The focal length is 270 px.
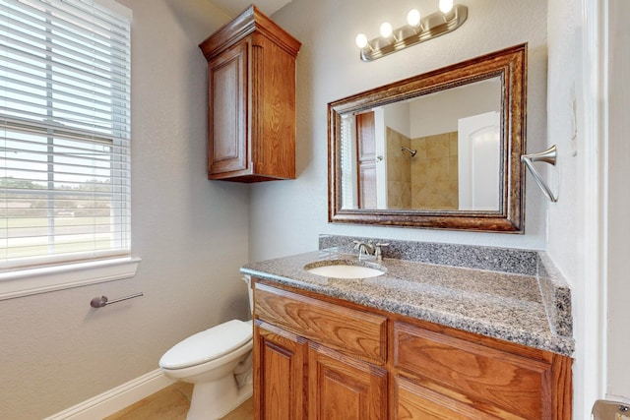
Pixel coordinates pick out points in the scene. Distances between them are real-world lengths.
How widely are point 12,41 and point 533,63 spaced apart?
88.4 inches

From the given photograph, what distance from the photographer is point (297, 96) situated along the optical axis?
72.9 inches

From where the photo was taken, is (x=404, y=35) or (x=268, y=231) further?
(x=268, y=231)

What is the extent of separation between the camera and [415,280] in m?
1.02

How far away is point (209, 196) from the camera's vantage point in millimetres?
1975

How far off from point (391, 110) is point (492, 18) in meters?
0.55

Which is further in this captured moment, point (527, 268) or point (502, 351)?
point (527, 268)

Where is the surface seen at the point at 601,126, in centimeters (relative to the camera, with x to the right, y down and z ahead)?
(35, -10, 32)

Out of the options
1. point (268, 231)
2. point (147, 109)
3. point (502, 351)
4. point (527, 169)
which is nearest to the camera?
point (502, 351)

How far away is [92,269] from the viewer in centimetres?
142

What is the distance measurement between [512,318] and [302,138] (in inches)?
59.4

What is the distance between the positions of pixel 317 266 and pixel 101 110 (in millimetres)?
1459

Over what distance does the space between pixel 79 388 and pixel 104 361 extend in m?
0.14

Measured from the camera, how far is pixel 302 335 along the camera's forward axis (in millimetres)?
1059

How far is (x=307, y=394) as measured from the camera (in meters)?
1.04

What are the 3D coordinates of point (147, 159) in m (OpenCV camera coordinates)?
(-1.03, -0.31, 1.64)

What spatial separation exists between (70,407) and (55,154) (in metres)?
1.28

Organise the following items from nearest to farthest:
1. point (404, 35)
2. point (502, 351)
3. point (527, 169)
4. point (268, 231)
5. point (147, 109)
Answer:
point (502, 351)
point (527, 169)
point (404, 35)
point (147, 109)
point (268, 231)

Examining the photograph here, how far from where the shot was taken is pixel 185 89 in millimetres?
1818

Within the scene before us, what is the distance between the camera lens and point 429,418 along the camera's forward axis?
0.76 meters

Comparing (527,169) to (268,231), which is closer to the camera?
(527,169)

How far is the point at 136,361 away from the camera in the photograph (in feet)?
5.25

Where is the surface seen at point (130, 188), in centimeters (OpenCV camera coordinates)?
(-109, -13, 157)
